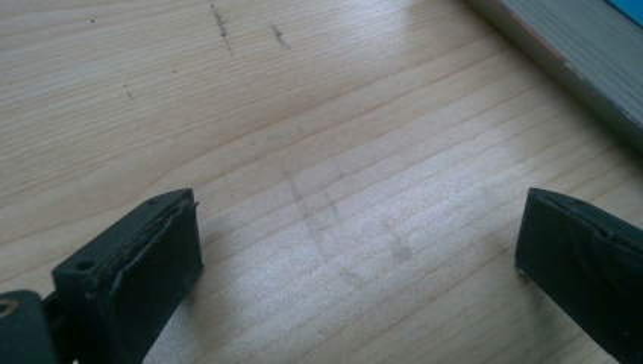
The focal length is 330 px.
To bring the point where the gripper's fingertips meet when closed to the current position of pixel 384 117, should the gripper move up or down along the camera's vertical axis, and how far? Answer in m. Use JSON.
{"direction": "up", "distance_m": 0.031}

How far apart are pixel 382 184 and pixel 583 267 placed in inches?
2.21

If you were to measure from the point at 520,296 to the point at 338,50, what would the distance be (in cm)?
10.9

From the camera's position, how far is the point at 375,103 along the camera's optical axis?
12.4 cm

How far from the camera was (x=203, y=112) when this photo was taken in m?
0.12

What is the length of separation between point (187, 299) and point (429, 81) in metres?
0.11

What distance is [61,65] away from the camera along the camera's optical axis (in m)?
0.14

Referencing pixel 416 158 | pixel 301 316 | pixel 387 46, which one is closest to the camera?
pixel 301 316

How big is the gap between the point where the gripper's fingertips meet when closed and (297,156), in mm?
24

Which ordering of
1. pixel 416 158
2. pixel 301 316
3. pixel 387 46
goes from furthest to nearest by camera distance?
pixel 387 46 → pixel 416 158 → pixel 301 316

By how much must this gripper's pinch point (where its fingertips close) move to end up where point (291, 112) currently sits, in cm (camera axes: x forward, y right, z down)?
(0.9, -2.1, -3.3)

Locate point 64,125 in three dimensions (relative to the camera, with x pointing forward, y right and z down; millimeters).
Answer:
(121, -96, -21)

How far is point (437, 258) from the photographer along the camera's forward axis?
98mm

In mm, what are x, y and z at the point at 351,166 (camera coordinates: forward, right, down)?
(112, 10, -5)

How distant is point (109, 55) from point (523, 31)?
0.551 feet

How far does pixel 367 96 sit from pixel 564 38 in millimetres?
73

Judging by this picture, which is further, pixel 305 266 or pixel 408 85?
pixel 408 85

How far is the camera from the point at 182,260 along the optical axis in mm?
78

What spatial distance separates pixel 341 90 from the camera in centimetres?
12.7

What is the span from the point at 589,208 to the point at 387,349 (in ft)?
0.19

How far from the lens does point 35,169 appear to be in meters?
0.11

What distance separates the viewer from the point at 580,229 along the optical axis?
6.8 cm

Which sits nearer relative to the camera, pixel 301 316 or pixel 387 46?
pixel 301 316

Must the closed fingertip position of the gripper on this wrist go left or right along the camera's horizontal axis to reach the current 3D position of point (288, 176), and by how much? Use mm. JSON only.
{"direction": "left", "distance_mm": 21}

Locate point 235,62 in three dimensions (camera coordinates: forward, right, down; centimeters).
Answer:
(13.4, -3.5, -4.9)

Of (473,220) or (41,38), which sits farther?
(41,38)

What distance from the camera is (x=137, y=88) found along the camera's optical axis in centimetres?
12.9
